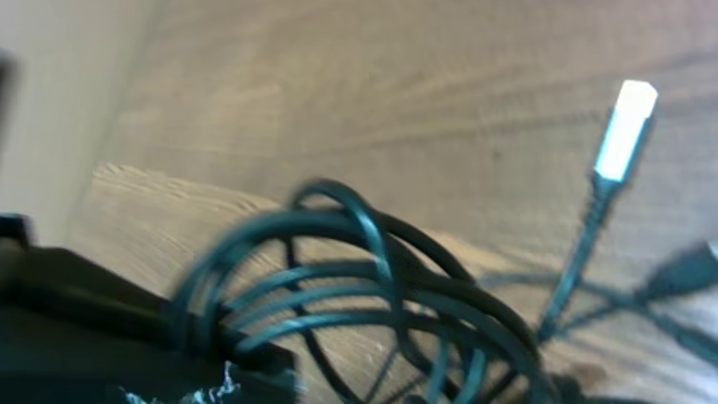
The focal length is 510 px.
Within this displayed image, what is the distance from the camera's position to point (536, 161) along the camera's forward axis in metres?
0.315

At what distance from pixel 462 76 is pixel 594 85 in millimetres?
95

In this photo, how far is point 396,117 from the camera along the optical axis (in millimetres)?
407

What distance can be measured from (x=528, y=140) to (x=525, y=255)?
7.3cm

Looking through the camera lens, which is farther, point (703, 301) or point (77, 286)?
point (703, 301)

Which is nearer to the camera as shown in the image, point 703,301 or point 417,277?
point 417,277

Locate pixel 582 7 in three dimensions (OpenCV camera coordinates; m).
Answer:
(0.137, -0.120, 0.335)

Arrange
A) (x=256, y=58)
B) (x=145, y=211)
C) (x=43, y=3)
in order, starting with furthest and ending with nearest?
(x=43, y=3)
(x=145, y=211)
(x=256, y=58)

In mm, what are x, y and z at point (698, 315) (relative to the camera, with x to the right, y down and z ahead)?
(149, 50, 235)

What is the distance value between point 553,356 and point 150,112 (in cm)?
68.9

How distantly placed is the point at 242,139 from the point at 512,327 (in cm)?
45.4

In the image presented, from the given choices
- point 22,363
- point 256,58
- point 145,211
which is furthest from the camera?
point 145,211

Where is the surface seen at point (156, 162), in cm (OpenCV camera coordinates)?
(-27.8, -5.4, 68.2)

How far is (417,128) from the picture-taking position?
1.271 feet

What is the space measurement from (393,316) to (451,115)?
0.266m

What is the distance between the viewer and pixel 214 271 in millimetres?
127

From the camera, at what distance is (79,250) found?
2.508ft

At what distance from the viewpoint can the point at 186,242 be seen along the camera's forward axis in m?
0.552

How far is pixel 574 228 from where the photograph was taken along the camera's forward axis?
0.936 ft

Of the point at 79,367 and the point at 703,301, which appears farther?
the point at 703,301

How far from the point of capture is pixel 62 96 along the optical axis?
799mm

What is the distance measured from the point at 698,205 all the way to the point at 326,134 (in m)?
0.285

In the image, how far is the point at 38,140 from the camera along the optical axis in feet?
2.564
